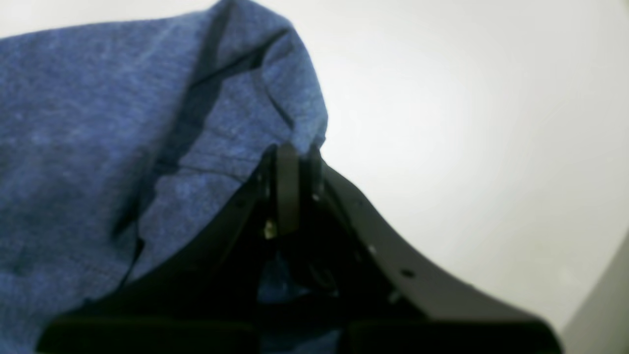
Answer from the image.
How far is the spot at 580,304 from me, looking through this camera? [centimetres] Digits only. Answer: 14.9
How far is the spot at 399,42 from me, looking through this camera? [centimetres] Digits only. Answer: 11.8
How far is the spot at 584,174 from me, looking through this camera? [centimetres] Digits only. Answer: 13.8
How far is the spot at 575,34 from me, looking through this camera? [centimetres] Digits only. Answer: 12.7
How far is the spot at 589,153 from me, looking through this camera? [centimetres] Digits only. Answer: 13.7
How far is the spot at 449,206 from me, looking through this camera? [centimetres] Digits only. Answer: 13.2
